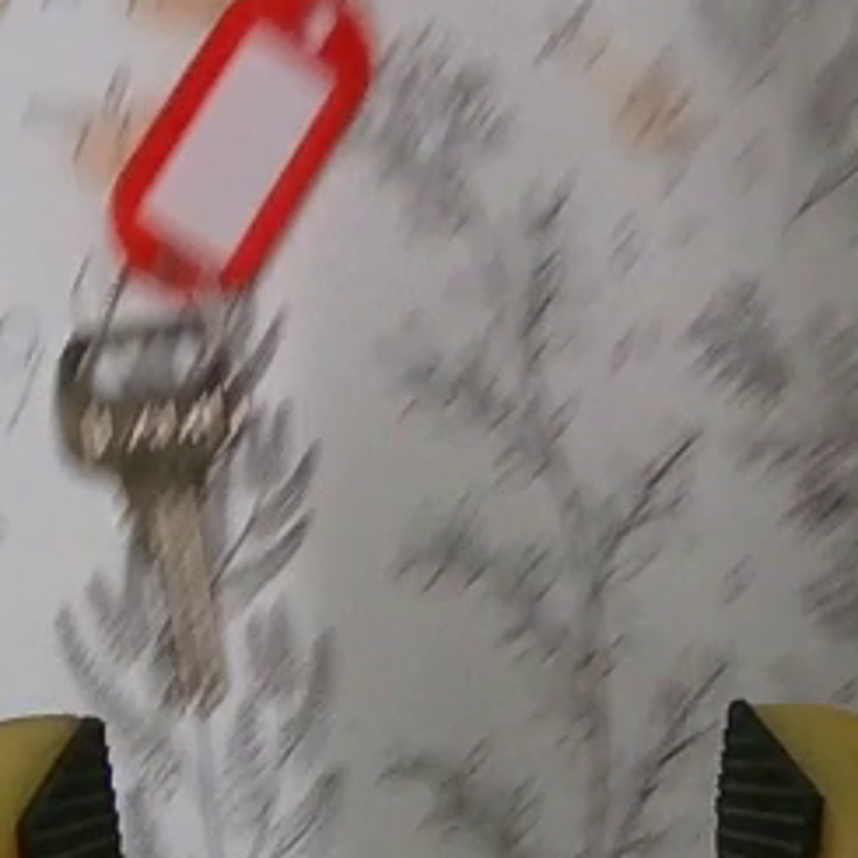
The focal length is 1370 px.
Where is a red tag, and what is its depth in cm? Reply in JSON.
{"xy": [225, 166], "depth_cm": 18.8}
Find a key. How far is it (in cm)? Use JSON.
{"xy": [148, 393], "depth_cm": 18.5}
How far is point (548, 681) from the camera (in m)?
0.192
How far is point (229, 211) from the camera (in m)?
0.187
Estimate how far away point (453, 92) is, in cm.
19.5
